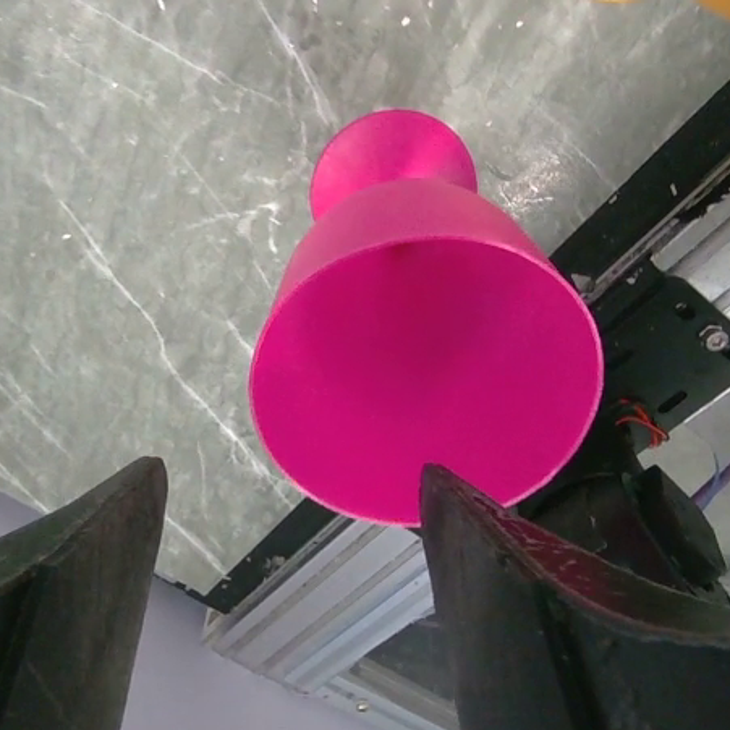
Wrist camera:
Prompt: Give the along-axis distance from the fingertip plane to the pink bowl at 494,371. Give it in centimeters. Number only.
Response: 4.5

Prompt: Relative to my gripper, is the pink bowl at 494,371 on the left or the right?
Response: right

